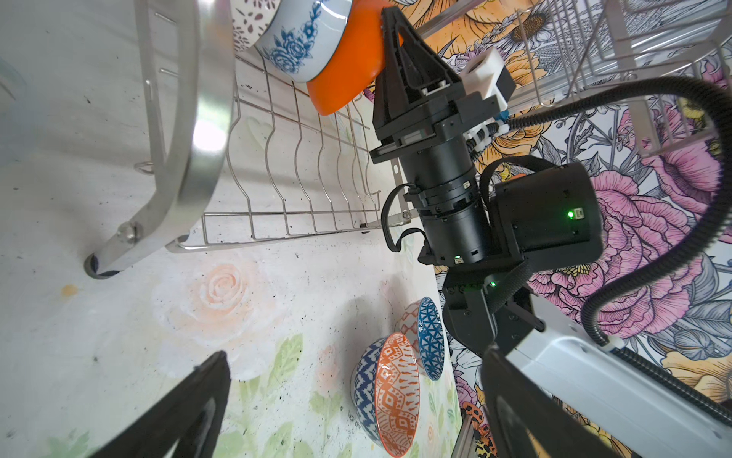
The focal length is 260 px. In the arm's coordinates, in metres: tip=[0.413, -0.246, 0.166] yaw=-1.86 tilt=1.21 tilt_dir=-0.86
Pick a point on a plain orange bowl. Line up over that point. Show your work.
Plain orange bowl: pixel (357, 64)
Spot straight below the gripper: (168, 362)
Error right in the picture: about 0.027 m
Error up in the picture: about 0.198 m
Picture right, in the arm's axes = (cos(yaw), sin(yaw)) = (cos(-1.86), sin(-1.86)) = (-0.285, -0.958)
Picture up, in the arm's axes = (-sin(yaw), cos(yaw)) = (0.958, -0.285)
Move = error right * picture right + error up * picture up = 0.027 * (-0.285, -0.958) + 0.198 * (0.958, -0.285) = (0.182, -0.082) m
New position = tip + move = (0.413, -0.246) + (0.182, -0.082) = (0.595, -0.328) m
Distance to move = sqrt(0.182^2 + (-0.082)^2) = 0.200 m
Lined up to begin with (within 0.02 m)? 0.200 >= 0.02, so no
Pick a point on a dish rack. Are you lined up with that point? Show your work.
Dish rack: pixel (298, 183)
Spot straight below the gripper: (168, 362)
Error right in the picture: about 0.091 m
Error up in the picture: about 0.176 m
Picture right, in the arm's axes = (cos(yaw), sin(yaw)) = (cos(-1.86), sin(-1.86)) = (-0.285, -0.958)
Picture up, in the arm's axes = (-sin(yaw), cos(yaw)) = (0.958, -0.285)
Move = error right * picture right + error up * picture up = 0.091 * (-0.285, -0.958) + 0.176 * (0.958, -0.285) = (0.143, -0.137) m
New position = tip + move = (0.413, -0.246) + (0.143, -0.137) = (0.556, -0.383) m
Distance to move = sqrt(0.143^2 + (-0.137)^2) = 0.198 m
Lined up (within 0.02 m)? 0.198 >= 0.02, so no
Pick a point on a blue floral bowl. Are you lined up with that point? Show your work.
Blue floral bowl: pixel (301, 39)
Spot straight below the gripper: (168, 362)
Error right in the picture: about -0.013 m (measured parallel to the ground, though from here the point appears right of the landing spot)
Error up in the picture: about 0.194 m
Picture right, in the arm's axes = (cos(yaw), sin(yaw)) = (cos(-1.86), sin(-1.86)) = (-0.285, -0.958)
Picture up, in the arm's axes = (-sin(yaw), cos(yaw)) = (0.958, -0.285)
Move = error right * picture right + error up * picture up = -0.013 * (-0.285, -0.958) + 0.194 * (0.958, -0.285) = (0.190, -0.043) m
New position = tip + move = (0.413, -0.246) + (0.190, -0.043) = (0.603, -0.289) m
Distance to move = sqrt(0.190^2 + (-0.043)^2) = 0.195 m
Lined up (within 0.02 m)? 0.195 >= 0.02, so no
